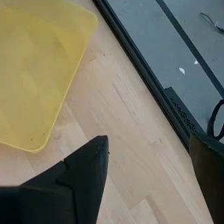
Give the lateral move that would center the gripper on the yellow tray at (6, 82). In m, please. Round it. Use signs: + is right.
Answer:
-0.21
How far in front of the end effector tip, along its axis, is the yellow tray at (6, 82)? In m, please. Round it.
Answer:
0.25
